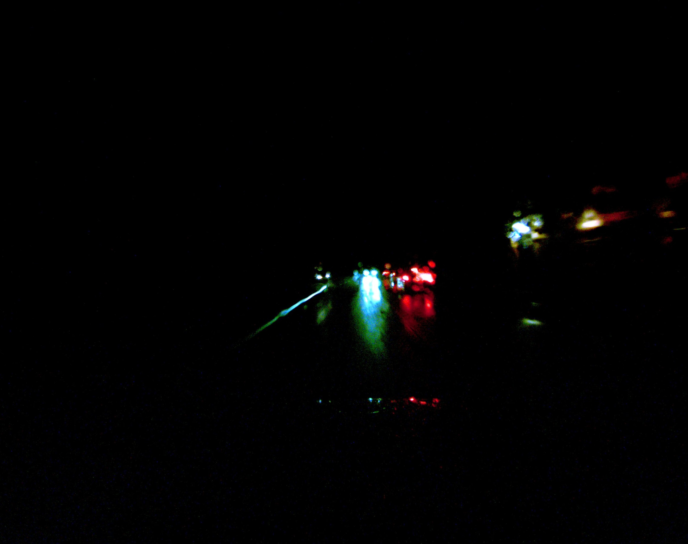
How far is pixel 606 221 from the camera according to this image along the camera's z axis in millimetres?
16069

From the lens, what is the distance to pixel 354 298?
13960 millimetres

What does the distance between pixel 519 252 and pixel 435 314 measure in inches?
949

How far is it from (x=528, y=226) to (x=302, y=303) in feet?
70.2

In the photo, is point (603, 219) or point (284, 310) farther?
point (603, 219)

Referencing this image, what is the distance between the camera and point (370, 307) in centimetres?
1051

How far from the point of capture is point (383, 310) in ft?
31.8

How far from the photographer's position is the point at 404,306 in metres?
10.3

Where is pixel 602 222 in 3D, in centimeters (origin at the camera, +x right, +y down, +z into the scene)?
(1713, -348, 1606)

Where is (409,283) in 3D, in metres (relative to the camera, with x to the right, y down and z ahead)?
(4.17, 0.58, 15.79)

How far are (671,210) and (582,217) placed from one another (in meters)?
4.13

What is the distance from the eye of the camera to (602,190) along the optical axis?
16.1 meters

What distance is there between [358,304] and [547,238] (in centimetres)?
1565

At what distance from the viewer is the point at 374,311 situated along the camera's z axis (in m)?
9.50

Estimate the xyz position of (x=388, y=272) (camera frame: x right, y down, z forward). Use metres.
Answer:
(6.19, -0.32, 34.36)

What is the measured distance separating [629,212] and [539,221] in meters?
4.45

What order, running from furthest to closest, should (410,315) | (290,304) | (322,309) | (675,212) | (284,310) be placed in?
(675,212)
(290,304)
(322,309)
(284,310)
(410,315)

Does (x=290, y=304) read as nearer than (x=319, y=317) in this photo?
No

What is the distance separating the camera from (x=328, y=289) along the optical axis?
73.7ft

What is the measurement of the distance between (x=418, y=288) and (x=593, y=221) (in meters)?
12.9

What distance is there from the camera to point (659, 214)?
1503 cm

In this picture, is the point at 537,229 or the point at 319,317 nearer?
the point at 319,317

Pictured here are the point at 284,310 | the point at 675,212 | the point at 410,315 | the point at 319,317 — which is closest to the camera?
the point at 410,315
